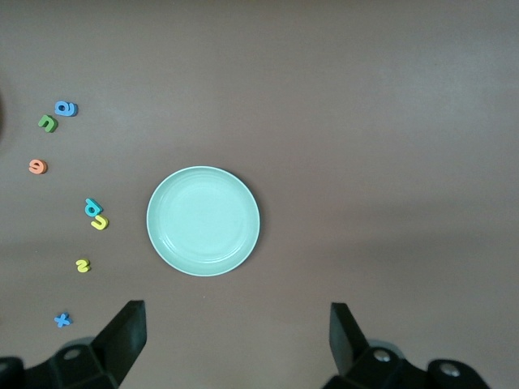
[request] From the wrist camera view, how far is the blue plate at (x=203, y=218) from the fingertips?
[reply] 41.6 cm in a straight line.
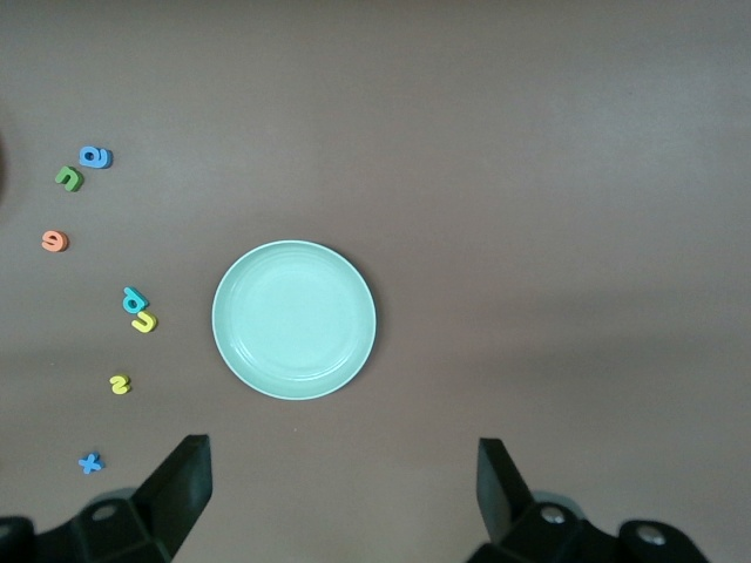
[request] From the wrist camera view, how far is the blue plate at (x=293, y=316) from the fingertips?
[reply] 41.6 cm in a straight line.
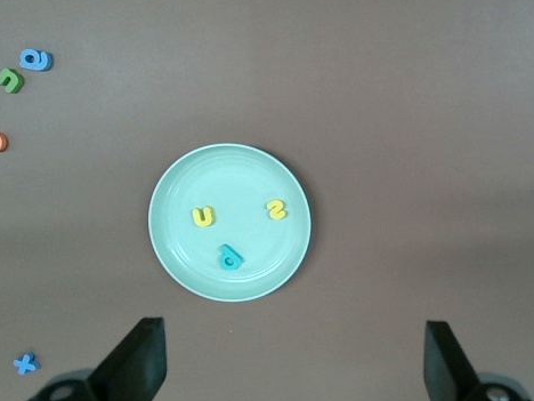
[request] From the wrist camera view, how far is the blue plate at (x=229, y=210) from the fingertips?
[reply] 41.0 cm in a straight line.
